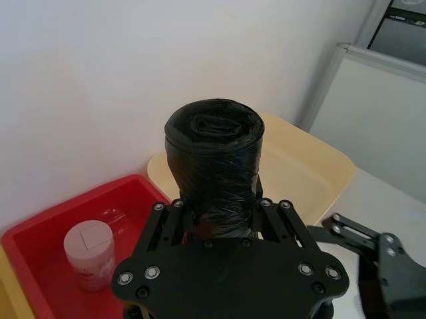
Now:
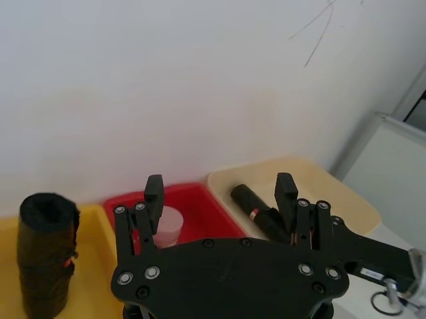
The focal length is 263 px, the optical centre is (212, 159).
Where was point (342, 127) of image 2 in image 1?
[302, 68]
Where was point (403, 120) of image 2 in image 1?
[367, 47]
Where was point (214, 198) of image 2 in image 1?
[156, 191]
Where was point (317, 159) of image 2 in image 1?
[280, 110]
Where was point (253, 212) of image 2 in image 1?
hidden
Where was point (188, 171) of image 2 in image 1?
[118, 163]
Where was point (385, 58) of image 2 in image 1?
out of view
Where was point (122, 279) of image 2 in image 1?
on the gripper
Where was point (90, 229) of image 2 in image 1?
out of view
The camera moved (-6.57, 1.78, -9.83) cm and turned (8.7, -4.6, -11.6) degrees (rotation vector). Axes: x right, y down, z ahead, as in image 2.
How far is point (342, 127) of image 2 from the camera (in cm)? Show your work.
Match in image 1: (302, 68)
Lens distortion: small
Corrected for the turn = (302, 68) rotated by (-8.7, 4.6, 11.6) degrees = (335, 130)
Parallax in x = 335 - 342 = -7 px, too small to triangulate
Depth ≈ 73.8 cm
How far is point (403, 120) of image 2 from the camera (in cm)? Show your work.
Match in image 1: (367, 47)
Lens distortion: small
Corrected for the turn = (367, 47) rotated by (-8.7, 4.6, 11.6) degrees = (405, 122)
Parallax in x = 405 - 403 = 2 px, too small to triangulate
Depth ≈ 88.9 cm
